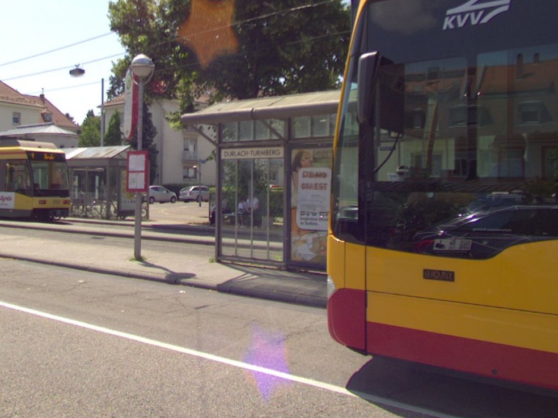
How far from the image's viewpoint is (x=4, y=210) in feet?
68.0

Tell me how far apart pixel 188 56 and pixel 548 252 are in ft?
63.6

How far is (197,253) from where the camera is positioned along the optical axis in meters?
11.8

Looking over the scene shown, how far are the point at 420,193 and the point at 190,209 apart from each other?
32305 millimetres

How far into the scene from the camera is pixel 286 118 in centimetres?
913

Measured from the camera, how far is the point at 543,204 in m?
3.87

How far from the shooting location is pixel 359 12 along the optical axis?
4254mm

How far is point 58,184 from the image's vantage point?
22254 millimetres

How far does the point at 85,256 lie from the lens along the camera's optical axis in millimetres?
10081

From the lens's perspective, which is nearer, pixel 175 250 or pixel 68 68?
pixel 175 250

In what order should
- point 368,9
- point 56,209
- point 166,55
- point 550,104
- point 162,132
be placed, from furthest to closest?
point 162,132
point 166,55
point 56,209
point 368,9
point 550,104

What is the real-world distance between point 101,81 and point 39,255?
43.2 meters

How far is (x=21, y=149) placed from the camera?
20450mm

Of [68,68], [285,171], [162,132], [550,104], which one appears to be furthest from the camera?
[162,132]

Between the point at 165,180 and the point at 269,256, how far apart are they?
1829 inches

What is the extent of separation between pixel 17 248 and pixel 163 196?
34.8 m

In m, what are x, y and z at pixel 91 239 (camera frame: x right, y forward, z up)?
(-4.84, 14.07, -0.80)

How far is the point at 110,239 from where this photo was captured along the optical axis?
1423 cm

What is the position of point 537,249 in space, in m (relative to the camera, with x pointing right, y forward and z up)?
(1.45, 3.63, -0.21)

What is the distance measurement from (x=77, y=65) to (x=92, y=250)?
8.73 meters

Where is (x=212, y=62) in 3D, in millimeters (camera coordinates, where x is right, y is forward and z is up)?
(-2590, 21702, 5546)

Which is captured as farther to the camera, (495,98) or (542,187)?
(495,98)

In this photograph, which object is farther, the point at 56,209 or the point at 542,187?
the point at 56,209
